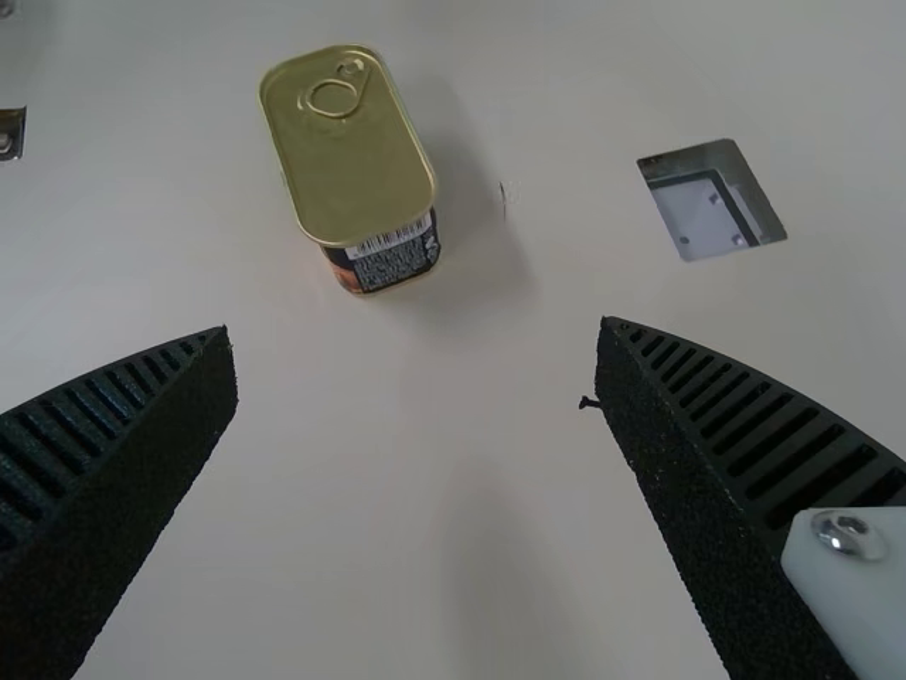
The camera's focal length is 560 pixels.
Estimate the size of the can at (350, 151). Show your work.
Physical size ≈ 11.0 cm
Edge pixels: (317, 52), (395, 284)
Apparent size = √((395 − 317)² + (284 − 52)²) = 245 px
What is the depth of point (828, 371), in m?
0.226
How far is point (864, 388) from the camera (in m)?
0.222
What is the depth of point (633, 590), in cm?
20.0
